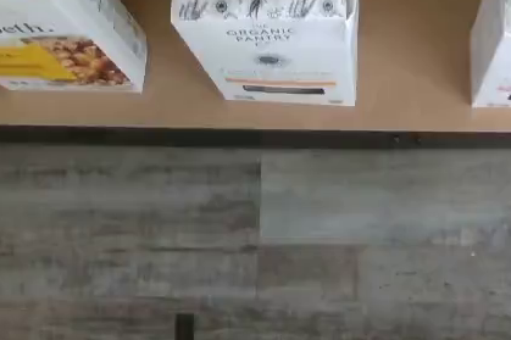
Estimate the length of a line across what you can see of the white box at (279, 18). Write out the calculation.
Actual span ~ 12.4 cm
Edges: (171, 18), (356, 18)
Apparent span = 356 - 171 = 185 px
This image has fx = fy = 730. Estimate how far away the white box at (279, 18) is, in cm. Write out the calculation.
Depth = focal length * actual span / apparent span = 730 * 12.4 / 185 = 48.9 cm
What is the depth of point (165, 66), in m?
0.685
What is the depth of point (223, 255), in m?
0.724
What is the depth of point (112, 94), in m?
0.685
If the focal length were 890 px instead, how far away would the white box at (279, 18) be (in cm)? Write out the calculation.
Depth = focal length * actual span / apparent span = 890 * 12.4 / 185 = 59.7 cm
